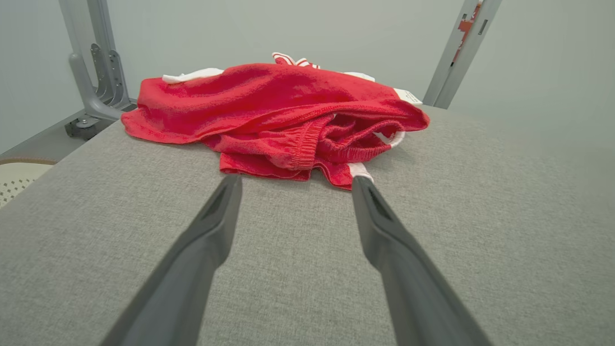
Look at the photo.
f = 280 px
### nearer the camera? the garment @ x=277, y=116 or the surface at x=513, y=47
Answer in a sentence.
The garment @ x=277, y=116 is nearer.

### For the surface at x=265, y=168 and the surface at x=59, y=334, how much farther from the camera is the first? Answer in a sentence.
The surface at x=265, y=168 is farther by 10.7 cm.

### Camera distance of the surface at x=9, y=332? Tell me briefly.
Somewhere near 14.4 cm.

